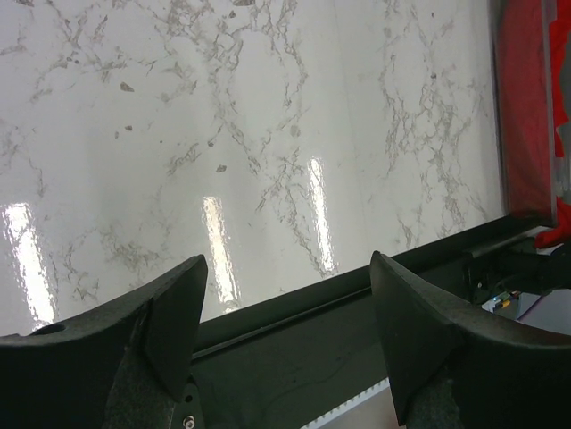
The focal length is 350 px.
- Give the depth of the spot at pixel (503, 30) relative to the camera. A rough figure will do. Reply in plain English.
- The range from the camera to the spot at pixel (503, 30) is 542 mm.
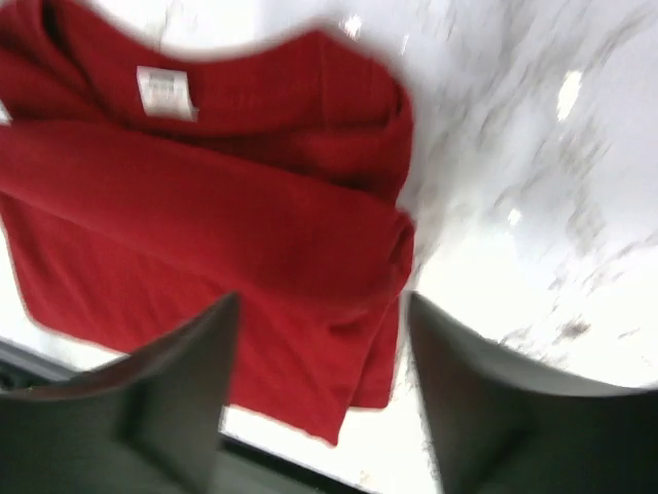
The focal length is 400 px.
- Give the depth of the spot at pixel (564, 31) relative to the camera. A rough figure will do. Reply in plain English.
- The range from the camera to the spot at pixel (564, 31) is 134 mm.
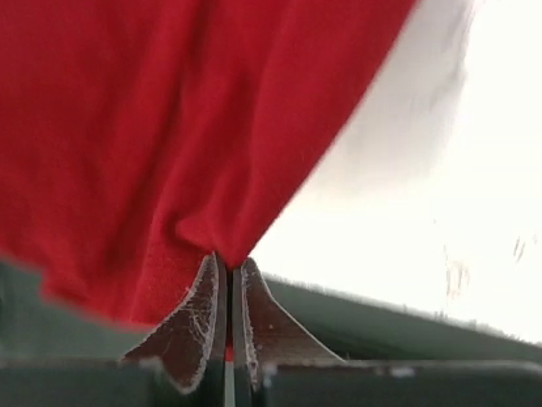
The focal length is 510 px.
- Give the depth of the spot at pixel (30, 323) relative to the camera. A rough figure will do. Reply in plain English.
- The range from the camera to the spot at pixel (30, 323) is 363 mm.
